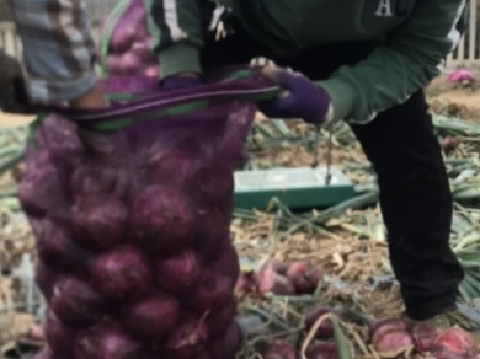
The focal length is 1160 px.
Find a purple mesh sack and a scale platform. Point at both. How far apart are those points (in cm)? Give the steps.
Purple mesh sack: at (137, 242), depth: about 200.0 cm
Scale platform: at (292, 187), depth: about 284.4 cm
Offset across the image: about 39.4 cm
Depth offset = 284.4 - 200.0 = 84.4 cm
Total distance = sqrt(offset across the image^2 + depth offset^2) = sqrt(39.4^2 + 84.4^2) = 93.1 cm
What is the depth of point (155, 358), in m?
2.079
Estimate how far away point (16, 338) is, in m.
2.421
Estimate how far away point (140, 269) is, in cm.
199.4
